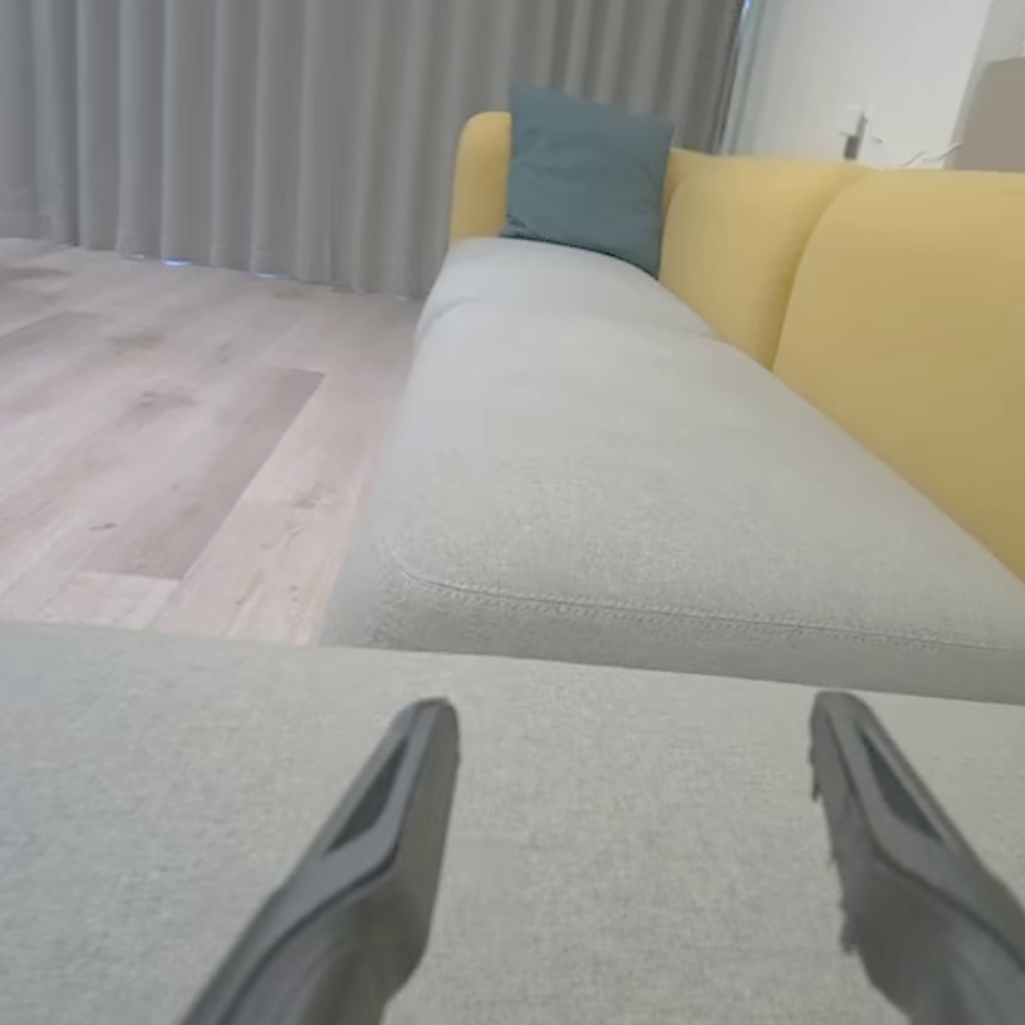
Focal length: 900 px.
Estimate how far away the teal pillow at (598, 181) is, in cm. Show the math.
Actual span ≈ 43.7 cm
Edge pixels: (511, 159), (661, 198)
Span in pixels = sqrt((661 - 511)^2 + (198 - 159)^2) = 155 px
Distance = focal length * actual span / span in pixels = 900 * 43.7 / 155 = 253.7 cm
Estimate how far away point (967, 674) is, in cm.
64.4
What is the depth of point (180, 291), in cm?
282.1
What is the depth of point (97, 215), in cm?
318.8
